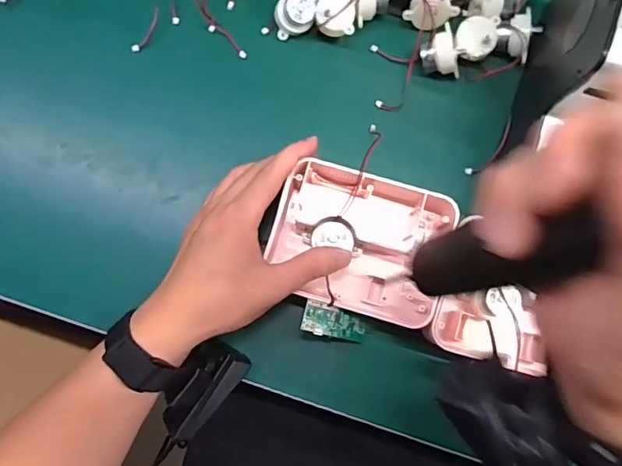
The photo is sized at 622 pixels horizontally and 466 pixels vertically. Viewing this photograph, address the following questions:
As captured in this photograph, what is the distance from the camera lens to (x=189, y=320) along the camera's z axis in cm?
31.4

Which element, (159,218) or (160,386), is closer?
(160,386)

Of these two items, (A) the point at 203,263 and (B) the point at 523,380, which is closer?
(B) the point at 523,380

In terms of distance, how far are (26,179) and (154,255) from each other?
12.5 cm

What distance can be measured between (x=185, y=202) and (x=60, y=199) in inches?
4.12

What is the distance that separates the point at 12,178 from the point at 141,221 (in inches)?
4.61

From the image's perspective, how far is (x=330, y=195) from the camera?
392 mm

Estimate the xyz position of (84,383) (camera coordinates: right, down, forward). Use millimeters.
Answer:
(-150, 100, 324)

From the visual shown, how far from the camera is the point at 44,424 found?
0.318 metres

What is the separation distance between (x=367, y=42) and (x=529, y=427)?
32.6cm

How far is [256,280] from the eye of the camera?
325 millimetres

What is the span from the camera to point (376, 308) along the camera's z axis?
1.247 feet

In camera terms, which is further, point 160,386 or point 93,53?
point 93,53

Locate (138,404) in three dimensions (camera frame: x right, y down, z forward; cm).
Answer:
(-12.0, 11.9, 33.9)

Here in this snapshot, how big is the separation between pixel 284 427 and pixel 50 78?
36.1cm

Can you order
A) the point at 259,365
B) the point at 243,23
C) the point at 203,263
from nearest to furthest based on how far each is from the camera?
the point at 203,263, the point at 259,365, the point at 243,23

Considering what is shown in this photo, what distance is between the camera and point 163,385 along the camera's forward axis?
0.325 m

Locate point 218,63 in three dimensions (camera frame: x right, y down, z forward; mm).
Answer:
(-78, -143, 410)

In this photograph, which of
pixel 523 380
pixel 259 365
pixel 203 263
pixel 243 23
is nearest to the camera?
pixel 523 380

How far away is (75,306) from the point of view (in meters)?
0.402

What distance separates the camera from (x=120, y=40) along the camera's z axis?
411mm

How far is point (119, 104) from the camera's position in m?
0.407

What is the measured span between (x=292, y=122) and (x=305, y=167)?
71 millimetres
